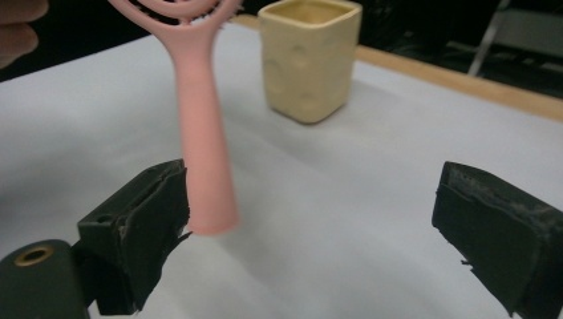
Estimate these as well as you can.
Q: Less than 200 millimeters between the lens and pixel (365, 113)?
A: Nope
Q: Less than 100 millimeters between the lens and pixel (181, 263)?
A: Nope
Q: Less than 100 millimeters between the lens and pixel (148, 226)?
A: Yep
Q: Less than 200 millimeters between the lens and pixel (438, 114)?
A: Nope
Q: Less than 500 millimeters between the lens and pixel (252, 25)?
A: Nope
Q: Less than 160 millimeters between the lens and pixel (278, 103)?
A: Nope
